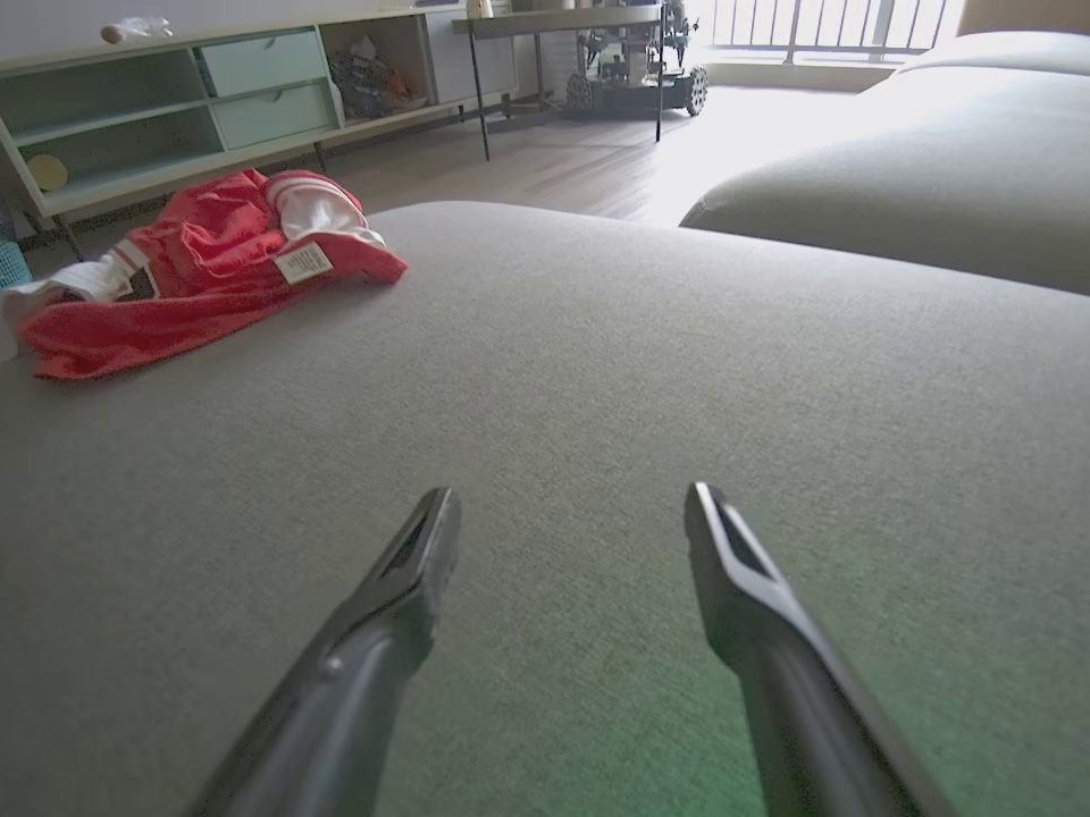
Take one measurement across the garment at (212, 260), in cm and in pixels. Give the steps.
True span ≈ 22.9 cm
Edges: (14, 326), (361, 212)
Span in the image = √((361 - 14)² + (326 - 212)²) = 365 px
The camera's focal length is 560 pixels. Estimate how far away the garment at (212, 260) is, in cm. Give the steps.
Depth = focal length × true span / span in the image = 560 × 22.9 / 365 = 35.1 cm
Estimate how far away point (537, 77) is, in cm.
289.7
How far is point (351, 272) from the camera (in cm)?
33.7
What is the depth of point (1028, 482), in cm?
17.7
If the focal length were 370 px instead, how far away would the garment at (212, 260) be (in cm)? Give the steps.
Depth = focal length × true span / span in the image = 370 × 22.9 / 365 = 23.2 cm
